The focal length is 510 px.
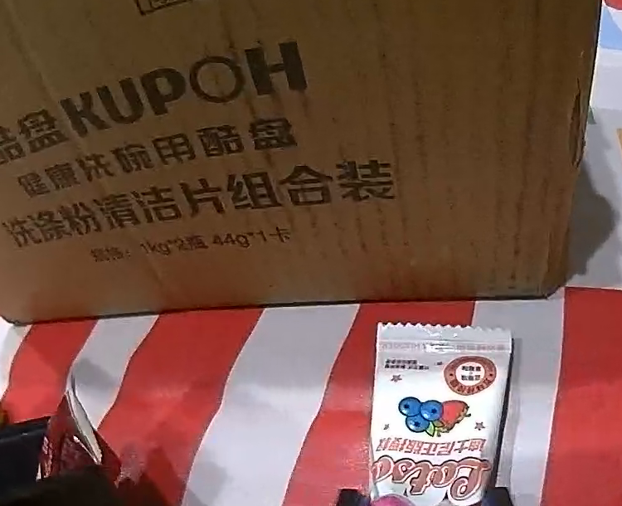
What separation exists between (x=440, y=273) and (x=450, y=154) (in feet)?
0.149

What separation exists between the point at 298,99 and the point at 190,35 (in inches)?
1.15

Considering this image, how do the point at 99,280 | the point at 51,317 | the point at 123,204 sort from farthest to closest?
the point at 51,317
the point at 99,280
the point at 123,204

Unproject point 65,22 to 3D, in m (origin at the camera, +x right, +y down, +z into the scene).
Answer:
(-0.060, -0.056, 0.102)

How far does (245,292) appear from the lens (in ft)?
0.568

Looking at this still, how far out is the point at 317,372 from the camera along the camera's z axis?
0.155m

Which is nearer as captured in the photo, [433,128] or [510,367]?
[433,128]

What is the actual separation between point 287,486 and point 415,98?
0.344ft

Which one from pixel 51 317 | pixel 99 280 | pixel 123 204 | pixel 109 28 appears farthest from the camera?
pixel 51 317

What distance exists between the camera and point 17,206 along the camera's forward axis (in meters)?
0.152

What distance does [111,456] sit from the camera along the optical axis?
124 mm

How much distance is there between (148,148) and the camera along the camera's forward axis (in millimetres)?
130

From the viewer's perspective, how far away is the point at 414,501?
11.0cm

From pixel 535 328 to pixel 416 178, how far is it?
0.064m

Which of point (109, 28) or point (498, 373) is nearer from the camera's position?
point (109, 28)

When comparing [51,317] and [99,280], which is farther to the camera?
[51,317]

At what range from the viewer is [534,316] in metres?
0.150

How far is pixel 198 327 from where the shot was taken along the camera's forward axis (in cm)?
18.1

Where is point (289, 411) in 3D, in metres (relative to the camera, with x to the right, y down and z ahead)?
(-0.007, 0.047, 0.147)

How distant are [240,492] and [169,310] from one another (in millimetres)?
78

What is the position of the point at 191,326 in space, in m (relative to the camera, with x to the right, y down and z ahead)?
(-0.044, 0.025, 0.182)

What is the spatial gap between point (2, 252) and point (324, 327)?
0.128m

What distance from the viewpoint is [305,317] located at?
0.561 ft
